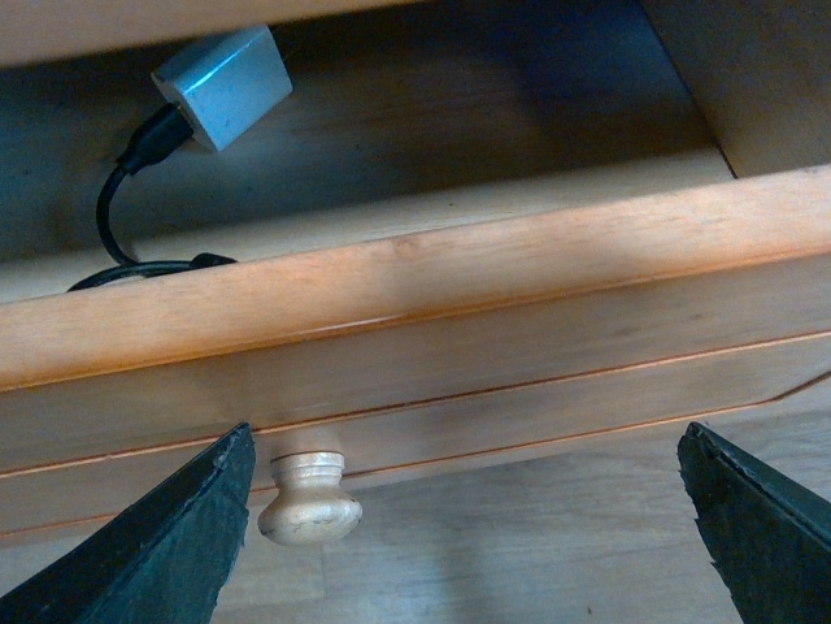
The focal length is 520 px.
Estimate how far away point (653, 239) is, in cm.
7.2
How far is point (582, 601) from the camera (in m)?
0.391
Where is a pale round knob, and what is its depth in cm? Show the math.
Pixel: (309, 497)
Opposite edges: (309, 453), (309, 544)
Size in pixels = 544 - 453 = 91 px
True size ≈ 2.1 cm
Depth = focal length * true size / size in pixels = 520 * 2.1 / 91 = 12.0 cm
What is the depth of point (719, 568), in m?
0.089
